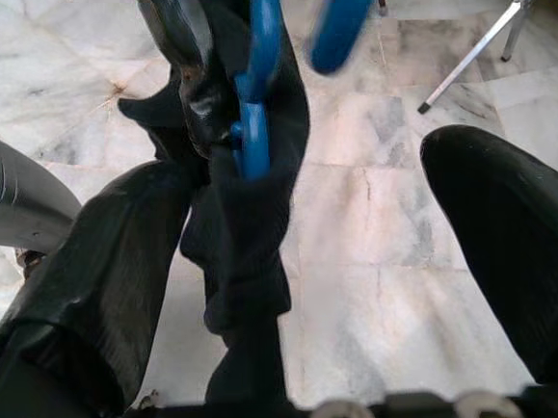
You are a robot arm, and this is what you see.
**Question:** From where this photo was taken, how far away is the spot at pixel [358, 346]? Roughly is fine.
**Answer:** 0.85 metres

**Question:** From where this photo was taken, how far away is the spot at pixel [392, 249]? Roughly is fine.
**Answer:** 0.95 metres

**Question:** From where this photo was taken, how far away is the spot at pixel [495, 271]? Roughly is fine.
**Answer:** 0.08 metres

